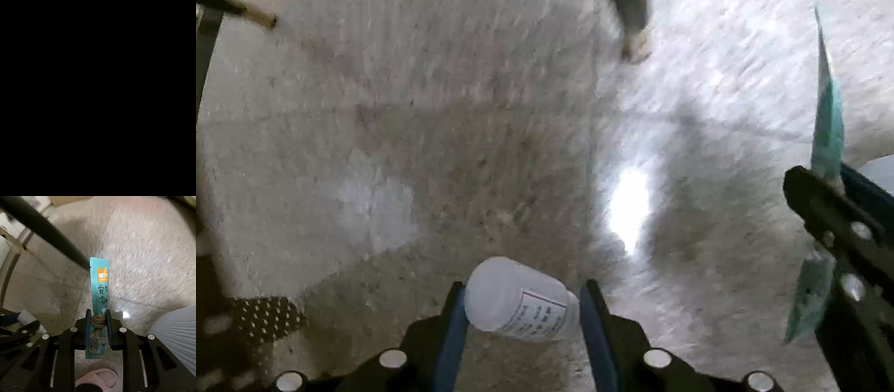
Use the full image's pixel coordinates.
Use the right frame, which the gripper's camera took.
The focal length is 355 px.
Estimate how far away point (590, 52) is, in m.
0.274
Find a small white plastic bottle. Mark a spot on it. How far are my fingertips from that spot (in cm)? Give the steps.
Where the fingertips would meet: pixel (521, 295), depth ≈ 13.1 cm
Small white plastic bottle: pixel (516, 301), depth ≈ 10.6 cm
Ahead = object depth - fingertip depth = 10.6 - 13.1 = -2.5 cm
Right of the fingertips ≈ -0.2 cm
Down from the fingertips ≈ -0.5 cm
Distance = sqrt(ahead^2 + right^2 + down^2) = sqrt((-2.5)^2 + (-0.2)^2 + (-0.5)^2) = 2.6 cm
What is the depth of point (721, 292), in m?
0.261
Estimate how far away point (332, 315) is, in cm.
32.3
